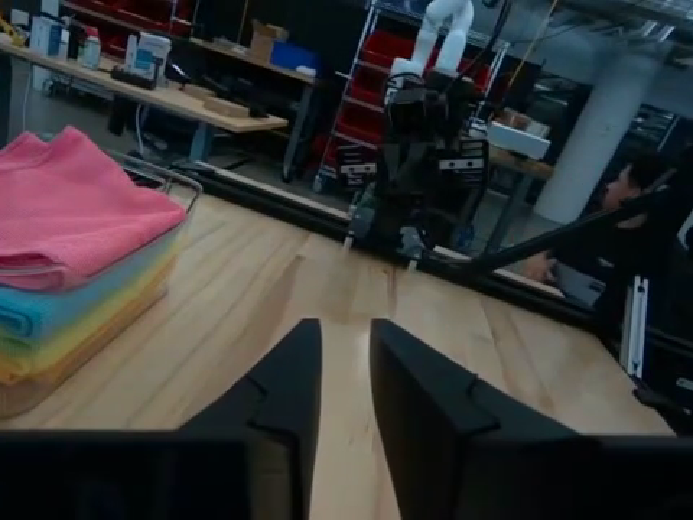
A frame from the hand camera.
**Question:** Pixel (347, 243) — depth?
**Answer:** Relative to the camera, pixel (347, 243) sits at a depth of 0.698 m.

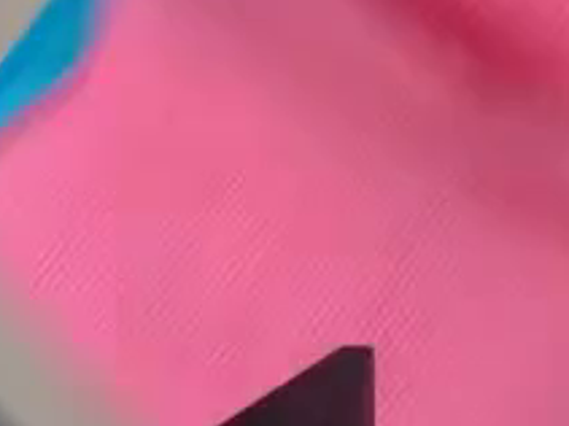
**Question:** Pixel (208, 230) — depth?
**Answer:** Relative to the camera, pixel (208, 230) sits at a depth of 0.190 m.

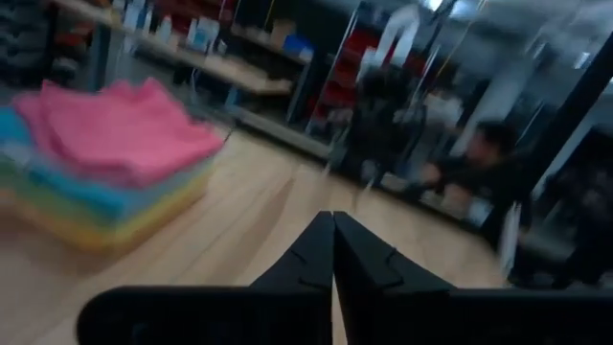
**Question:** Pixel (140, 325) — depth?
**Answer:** Relative to the camera, pixel (140, 325) sits at a depth of 0.035 m.

